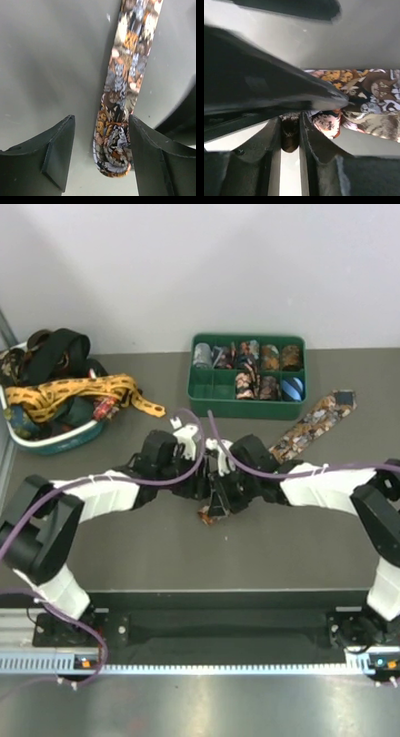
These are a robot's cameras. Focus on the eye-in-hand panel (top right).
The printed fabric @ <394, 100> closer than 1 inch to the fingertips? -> nope
